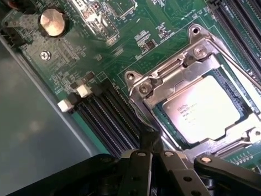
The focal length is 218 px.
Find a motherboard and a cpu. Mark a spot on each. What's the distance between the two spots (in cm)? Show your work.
Motherboard: at (117, 19), depth: about 15.7 cm
Cpu: at (205, 108), depth: about 15.2 cm
Offset across the image: about 8.8 cm
Depth offset = 15.7 - 15.2 = 0.5 cm
Straight-line distance = sqrt(offset across the image^2 + depth offset^2) = sqrt(8.8^2 + 0.5^2) = 8.8 cm
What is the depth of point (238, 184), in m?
0.08
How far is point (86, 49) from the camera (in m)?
0.17
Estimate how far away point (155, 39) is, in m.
0.15
